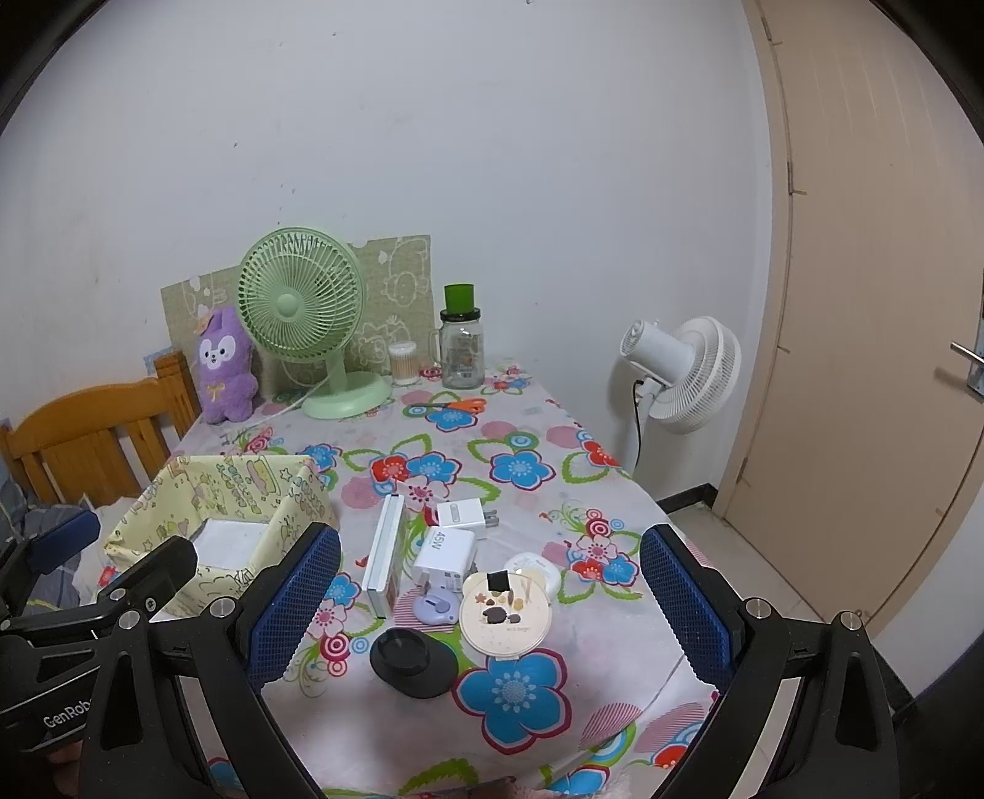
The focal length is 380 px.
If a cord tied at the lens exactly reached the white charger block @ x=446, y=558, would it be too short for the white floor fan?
Yes.
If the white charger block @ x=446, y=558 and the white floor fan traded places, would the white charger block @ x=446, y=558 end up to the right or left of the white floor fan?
Right.
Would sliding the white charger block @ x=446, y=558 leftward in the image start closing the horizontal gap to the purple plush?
Yes.
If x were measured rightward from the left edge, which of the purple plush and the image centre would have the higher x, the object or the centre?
The centre.
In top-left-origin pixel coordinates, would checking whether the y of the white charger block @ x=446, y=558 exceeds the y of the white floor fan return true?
Yes.
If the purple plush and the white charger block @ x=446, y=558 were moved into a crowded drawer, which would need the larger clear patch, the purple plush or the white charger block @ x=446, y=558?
The purple plush.
